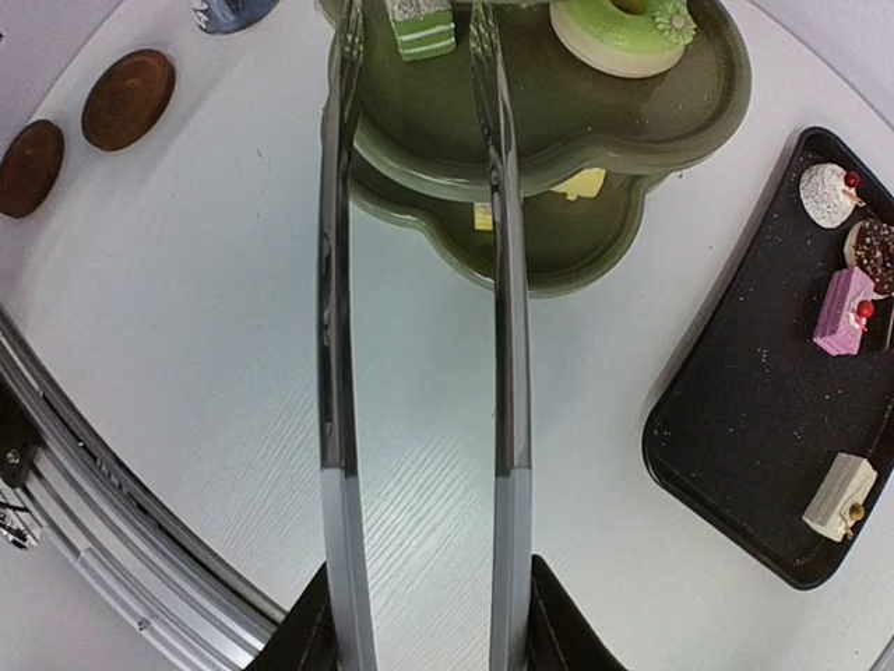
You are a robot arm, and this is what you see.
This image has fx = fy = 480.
Query: Seen from the wrist camera, is moving the green striped cake @ 419,25 toward the pink cake @ 843,311 a move to the right or to the left?
Result: Right
Query: The green doughnut @ 622,31 is the destination. Which way should the pink cake @ 843,311 be pushed: left or right?
Result: Left
Query: How does the pink cake @ 843,311 compare with the green doughnut @ 622,31 in distance from the camera? Answer closer or farther.
Result: Farther
Query: Imagine the robot picked up the green striped cake @ 419,25 and placed it at the pink cake @ 843,311. Would it have moved the object closer to the camera or farther from the camera?
Result: Farther
